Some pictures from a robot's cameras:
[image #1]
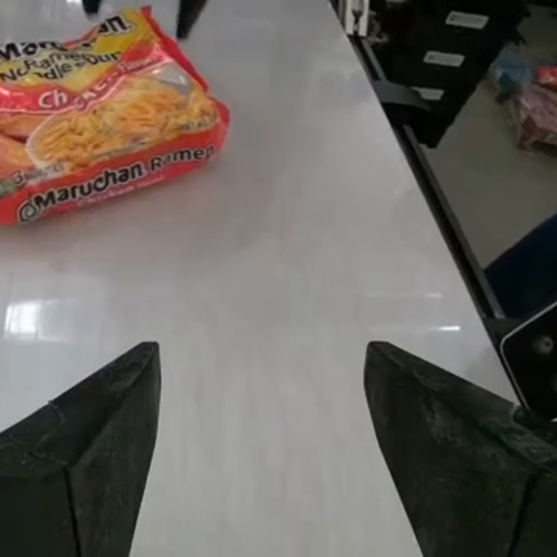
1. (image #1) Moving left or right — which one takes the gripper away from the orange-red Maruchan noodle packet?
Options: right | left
right
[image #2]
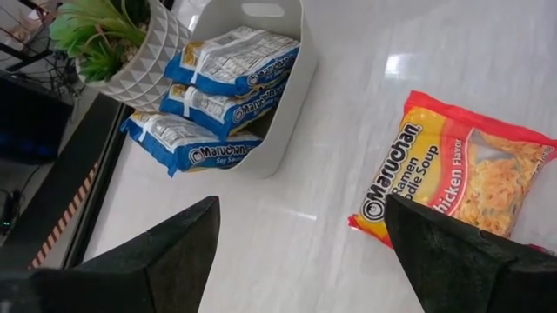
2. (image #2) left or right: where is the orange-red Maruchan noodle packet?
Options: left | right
right
